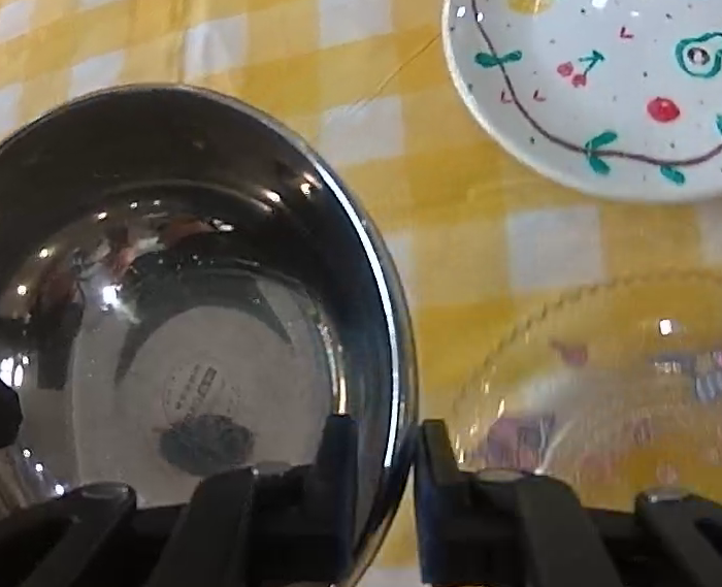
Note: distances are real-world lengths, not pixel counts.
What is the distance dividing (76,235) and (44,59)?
0.720 feet

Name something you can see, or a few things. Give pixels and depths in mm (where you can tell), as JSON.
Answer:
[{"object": "clear glass plate", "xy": [678, 416]}, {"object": "white plate", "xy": [642, 43], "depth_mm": 251}]

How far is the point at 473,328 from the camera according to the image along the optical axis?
252 mm

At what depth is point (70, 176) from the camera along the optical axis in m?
0.166

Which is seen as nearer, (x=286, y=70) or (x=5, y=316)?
(x=5, y=316)

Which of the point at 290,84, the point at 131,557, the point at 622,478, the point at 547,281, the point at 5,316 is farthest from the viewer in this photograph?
the point at 290,84

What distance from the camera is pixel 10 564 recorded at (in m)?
0.075

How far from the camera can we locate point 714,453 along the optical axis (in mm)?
216

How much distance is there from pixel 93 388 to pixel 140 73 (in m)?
0.188

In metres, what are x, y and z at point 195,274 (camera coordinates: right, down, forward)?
(-0.040, -0.004, 0.183)

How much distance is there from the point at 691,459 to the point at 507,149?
0.116 metres

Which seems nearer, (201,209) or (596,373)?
(201,209)

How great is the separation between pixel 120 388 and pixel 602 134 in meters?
0.172

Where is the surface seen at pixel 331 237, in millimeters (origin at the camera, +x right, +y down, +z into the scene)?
(-6, -11, 157)

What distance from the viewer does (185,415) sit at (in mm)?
180

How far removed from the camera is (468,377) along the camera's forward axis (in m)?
0.248

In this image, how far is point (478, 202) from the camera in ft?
0.861

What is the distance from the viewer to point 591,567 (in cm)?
7.3
